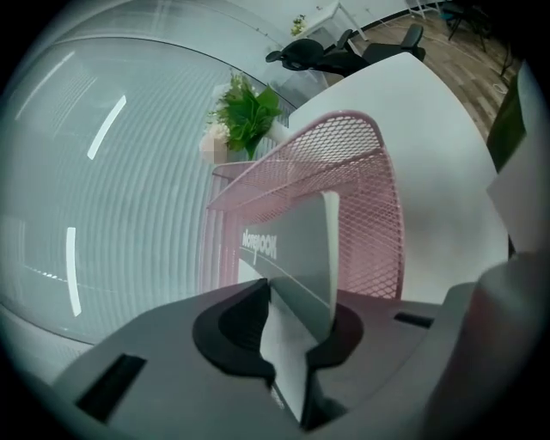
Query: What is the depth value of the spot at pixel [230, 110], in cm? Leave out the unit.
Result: 24.0
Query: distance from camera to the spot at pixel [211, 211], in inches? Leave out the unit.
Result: 11.7
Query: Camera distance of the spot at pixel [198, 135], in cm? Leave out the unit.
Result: 30.4
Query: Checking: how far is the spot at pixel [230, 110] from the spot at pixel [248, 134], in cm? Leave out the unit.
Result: 9.1
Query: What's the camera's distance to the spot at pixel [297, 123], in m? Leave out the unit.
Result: 0.523
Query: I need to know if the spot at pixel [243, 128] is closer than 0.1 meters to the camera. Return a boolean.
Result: False
